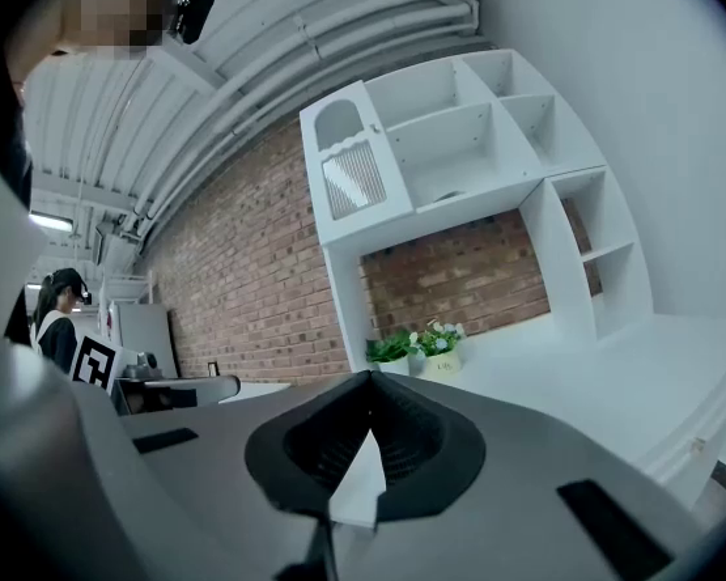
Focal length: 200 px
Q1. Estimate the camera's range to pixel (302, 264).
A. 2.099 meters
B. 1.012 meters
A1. B.

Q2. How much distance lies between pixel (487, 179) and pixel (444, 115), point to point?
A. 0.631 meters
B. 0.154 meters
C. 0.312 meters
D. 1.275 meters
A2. C.

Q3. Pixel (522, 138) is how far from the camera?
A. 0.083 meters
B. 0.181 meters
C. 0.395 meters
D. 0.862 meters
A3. C.

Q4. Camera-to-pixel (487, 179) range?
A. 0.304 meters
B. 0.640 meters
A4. B.

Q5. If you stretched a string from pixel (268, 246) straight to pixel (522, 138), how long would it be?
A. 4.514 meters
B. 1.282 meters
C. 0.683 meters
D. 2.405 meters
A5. B.

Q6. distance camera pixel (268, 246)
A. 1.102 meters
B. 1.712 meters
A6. A.

